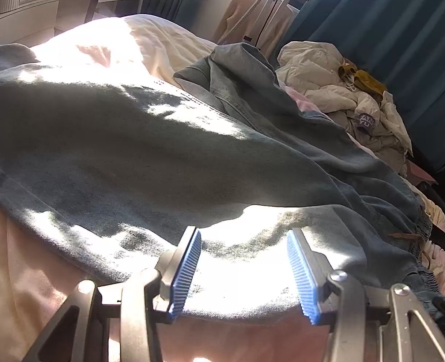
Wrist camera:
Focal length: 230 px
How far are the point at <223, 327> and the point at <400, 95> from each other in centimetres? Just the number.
166

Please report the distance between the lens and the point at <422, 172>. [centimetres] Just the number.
112

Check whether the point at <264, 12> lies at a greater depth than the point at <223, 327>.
Yep.

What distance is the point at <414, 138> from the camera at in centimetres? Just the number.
119

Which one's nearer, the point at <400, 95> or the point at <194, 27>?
point at <400, 95>

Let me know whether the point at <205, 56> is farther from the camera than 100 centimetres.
Nope.

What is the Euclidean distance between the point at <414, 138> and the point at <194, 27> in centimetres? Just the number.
183

